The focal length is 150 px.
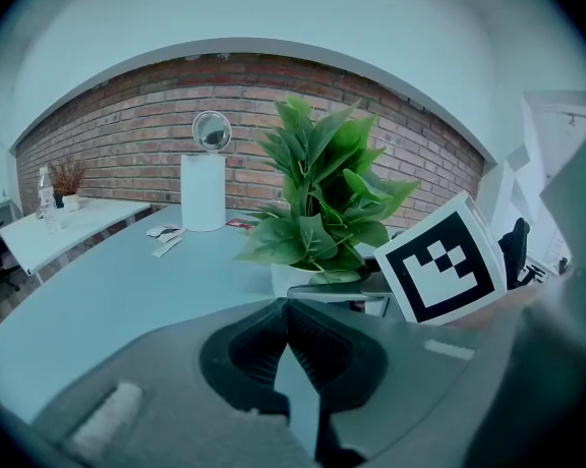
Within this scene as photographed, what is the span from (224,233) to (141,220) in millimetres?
316

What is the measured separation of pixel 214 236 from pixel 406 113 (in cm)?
99.0

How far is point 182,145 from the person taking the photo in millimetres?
494

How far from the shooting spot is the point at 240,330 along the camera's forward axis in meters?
0.07

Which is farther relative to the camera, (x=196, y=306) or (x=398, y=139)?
(x=398, y=139)

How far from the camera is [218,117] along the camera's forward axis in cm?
35.6

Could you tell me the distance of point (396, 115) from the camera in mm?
537

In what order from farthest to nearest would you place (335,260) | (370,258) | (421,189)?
(421,189) → (370,258) → (335,260)

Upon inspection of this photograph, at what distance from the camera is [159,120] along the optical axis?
16.70 inches

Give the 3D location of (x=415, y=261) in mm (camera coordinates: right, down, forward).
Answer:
(86, 20, 92)

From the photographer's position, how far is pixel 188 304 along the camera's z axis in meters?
0.19

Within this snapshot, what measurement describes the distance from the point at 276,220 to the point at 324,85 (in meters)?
0.67

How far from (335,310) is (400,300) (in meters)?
0.05

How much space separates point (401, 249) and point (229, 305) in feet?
0.75

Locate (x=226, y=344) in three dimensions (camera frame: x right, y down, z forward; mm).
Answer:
(-27, 47, 53)

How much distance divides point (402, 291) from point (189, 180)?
46.9cm

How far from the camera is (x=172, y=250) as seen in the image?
29.3 centimetres

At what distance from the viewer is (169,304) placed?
180 mm

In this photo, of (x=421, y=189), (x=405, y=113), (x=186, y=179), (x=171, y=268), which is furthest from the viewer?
(x=421, y=189)

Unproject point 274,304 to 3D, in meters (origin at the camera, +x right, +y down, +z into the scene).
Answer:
(-0.012, 0.047, 0.096)

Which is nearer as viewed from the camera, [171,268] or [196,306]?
[196,306]

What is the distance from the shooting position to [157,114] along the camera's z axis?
40.9cm

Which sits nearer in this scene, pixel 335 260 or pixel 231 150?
pixel 335 260
